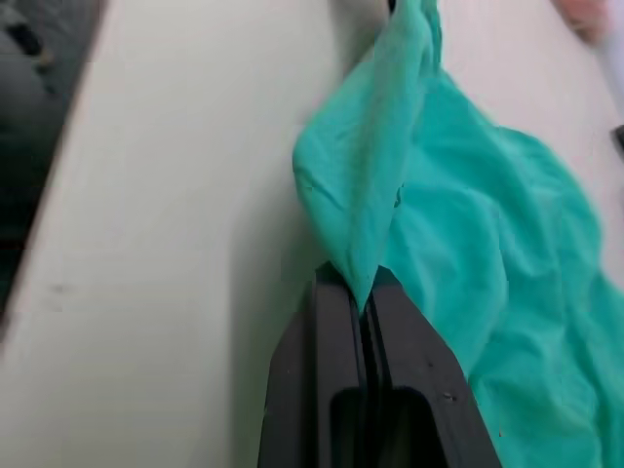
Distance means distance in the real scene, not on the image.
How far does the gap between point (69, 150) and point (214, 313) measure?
0.233ft

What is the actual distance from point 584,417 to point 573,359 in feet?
0.141

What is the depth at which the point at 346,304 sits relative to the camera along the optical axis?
72 mm

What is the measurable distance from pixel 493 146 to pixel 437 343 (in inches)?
5.94

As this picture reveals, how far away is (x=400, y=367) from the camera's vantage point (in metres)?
0.062

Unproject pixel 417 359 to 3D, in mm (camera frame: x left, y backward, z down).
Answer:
(-18, -64, 21)

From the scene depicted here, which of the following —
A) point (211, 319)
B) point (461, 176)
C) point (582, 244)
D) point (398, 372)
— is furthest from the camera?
point (582, 244)

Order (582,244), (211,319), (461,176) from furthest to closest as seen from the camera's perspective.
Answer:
(582,244), (461,176), (211,319)

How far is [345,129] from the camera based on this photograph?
10.5cm

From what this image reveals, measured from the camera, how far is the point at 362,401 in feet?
0.198

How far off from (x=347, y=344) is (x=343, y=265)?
0.060 feet

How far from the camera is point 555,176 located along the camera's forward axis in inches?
9.98

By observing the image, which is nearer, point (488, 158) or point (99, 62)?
point (99, 62)

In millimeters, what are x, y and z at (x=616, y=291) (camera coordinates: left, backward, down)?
(-199, -244, 37)

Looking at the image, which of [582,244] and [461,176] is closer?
[461,176]

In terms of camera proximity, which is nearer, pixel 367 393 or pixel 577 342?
pixel 367 393

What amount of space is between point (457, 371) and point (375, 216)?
3.5 centimetres

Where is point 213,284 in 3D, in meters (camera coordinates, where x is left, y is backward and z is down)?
(0.032, -0.132, 0.017)

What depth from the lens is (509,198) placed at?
7.43 inches

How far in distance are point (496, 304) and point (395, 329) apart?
0.289ft

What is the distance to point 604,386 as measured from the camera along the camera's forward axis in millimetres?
201

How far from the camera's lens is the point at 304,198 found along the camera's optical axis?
0.300ft

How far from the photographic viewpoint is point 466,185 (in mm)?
179
